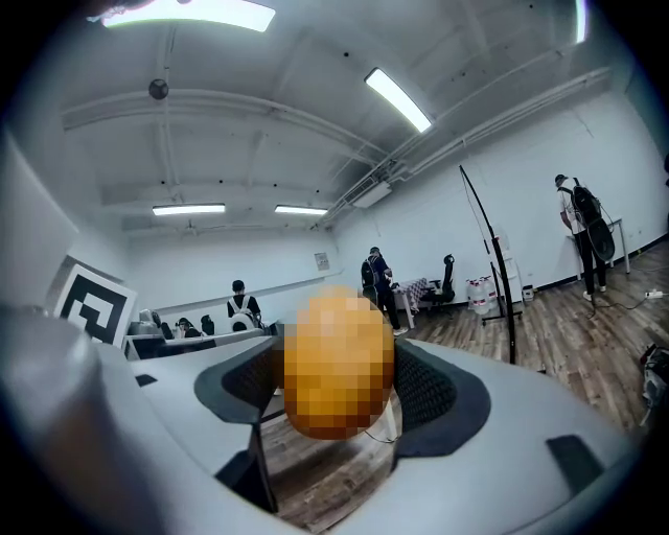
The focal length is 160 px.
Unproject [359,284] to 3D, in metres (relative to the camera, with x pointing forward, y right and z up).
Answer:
(5.025, 0.599, -0.681)

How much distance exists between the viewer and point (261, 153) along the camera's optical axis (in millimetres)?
2281

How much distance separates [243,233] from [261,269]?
1.12 meters

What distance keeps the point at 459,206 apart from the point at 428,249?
114.2cm

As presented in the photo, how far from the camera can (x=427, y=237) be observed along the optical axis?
331.9 cm

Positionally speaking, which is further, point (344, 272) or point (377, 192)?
point (344, 272)

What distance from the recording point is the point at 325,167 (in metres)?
3.12

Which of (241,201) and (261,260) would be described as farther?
(261,260)

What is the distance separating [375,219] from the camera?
427.5cm

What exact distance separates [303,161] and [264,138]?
930mm

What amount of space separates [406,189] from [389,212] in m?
0.71

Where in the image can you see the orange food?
(340, 364)

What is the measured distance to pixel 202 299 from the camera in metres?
3.03

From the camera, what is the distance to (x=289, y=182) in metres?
3.24

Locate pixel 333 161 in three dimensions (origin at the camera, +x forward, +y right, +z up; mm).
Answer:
(3000, -134, 2138)

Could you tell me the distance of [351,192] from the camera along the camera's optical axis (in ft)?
11.82

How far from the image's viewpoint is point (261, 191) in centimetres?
321.1

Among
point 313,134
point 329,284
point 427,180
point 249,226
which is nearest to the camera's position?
point 313,134
